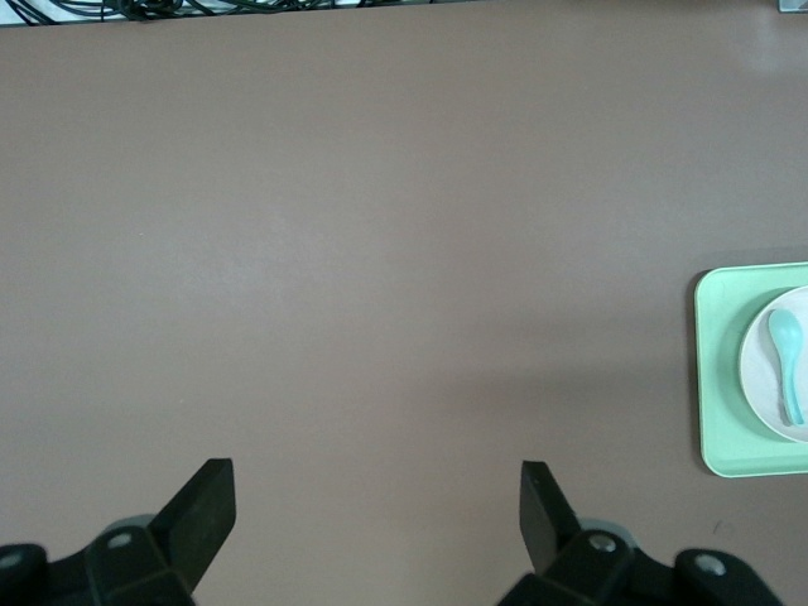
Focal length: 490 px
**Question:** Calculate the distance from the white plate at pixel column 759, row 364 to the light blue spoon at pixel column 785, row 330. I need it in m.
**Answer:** 0.051

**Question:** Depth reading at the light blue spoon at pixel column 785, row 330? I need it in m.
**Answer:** 0.600

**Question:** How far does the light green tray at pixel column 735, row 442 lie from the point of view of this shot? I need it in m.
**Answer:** 0.618

